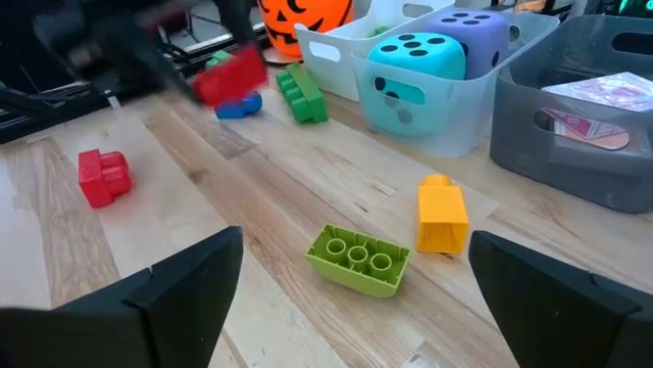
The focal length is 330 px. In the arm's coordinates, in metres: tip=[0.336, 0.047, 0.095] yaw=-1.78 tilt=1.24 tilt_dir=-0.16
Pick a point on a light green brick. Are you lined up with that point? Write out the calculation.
Light green brick: at (359, 259)
Going straight down, the gripper lands: below the picture
Error right in the picture ≈ -0.004 m
Error up in the picture ≈ 0.071 m
Picture right, in the arm's axes = (cos(yaw), sin(yaw)) = (cos(-1.78), sin(-1.78)) = (-0.208, -0.978)
Picture up, in the arm's axes = (-sin(yaw), cos(yaw)) = (0.978, -0.208)
Move = error right × picture right + error up × picture up = -0.004 × (-0.208, -0.978) + 0.071 × (0.978, -0.208) = (0.070, -0.011) m
Goal = tip + move = (0.336, 0.047) + (0.070, -0.011) = (0.406, 0.036) m
Distance to move = √(0.070² + (-0.011)²) = 0.071 m
Lined up (within 0.02 m)? 0.071 ≥ 0.02, so no
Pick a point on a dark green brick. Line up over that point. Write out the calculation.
Dark green brick: at (304, 94)
Going straight down, the gripper lands: below the picture
Error right in the picture ≈ -0.052 m
Error up in the picture ≈ 0.305 m
Picture right, in the arm's axes = (cos(yaw), sin(yaw)) = (cos(-1.78), sin(-1.78)) = (-0.208, -0.978)
Picture up, in the arm's axes = (-sin(yaw), cos(yaw)) = (0.978, -0.208)
Move = error right × picture right + error up × picture up = -0.052 × (-0.208, -0.978) + 0.305 × (0.978, -0.208) = (0.309, -0.013) m
Goal = tip + move = (0.336, 0.047) + (0.309, -0.013) = (0.645, 0.034) m
Distance to move = √(0.309² + (-0.013)²) = 0.309 m
Already lined up (within 0.02 m)? 0.309 ≥ 0.02, so no
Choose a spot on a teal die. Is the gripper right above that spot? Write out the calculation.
Teal die: at (410, 62)
Going straight down, the gripper lands: below the picture
Error right in the picture ≈ 0.059 m
Error up in the picture ≈ 0.231 m
Picture right, in the arm's axes = (cos(yaw), sin(yaw)) = (cos(-1.78), sin(-1.78)) = (-0.208, -0.978)
Picture up, in the arm's axes = (-sin(yaw), cos(yaw)) = (0.978, -0.208)
Move = error right × picture right + error up × picture up = 0.059 × (-0.208, -0.978) + 0.231 × (0.978, -0.208) = (0.214, -0.106) m
Goal = tip + move = (0.336, 0.047) + (0.214, -0.106) = (0.550, -0.059) m
Distance to move = √(0.214² + (-0.106)²) = 0.239 m
Lined up (within 0.02 m)? 0.239 ≥ 0.02, so no
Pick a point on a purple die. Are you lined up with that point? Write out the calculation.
Purple die: at (471, 33)
Going straight down, the gripper lands: below the picture
Error right in the picture ≈ 0.134 m
Error up in the picture ≈ 0.295 m
Picture right, in the arm's axes = (cos(yaw), sin(yaw)) = (cos(-1.78), sin(-1.78)) = (-0.208, -0.978)
Picture up, in the arm's axes = (-sin(yaw), cos(yaw)) = (0.978, -0.208)
Move = error right × picture right + error up × picture up = 0.134 × (-0.208, -0.978) + 0.295 × (0.978, -0.208) = (0.261, -0.192) m
Goal = tip + move = (0.336, 0.047) + (0.261, -0.192) = (0.597, -0.145) m
Distance to move = √(0.261² + (-0.192)²) = 0.324 m
Lined up (within 0.02 m)? 0.324 ≥ 0.02, so no
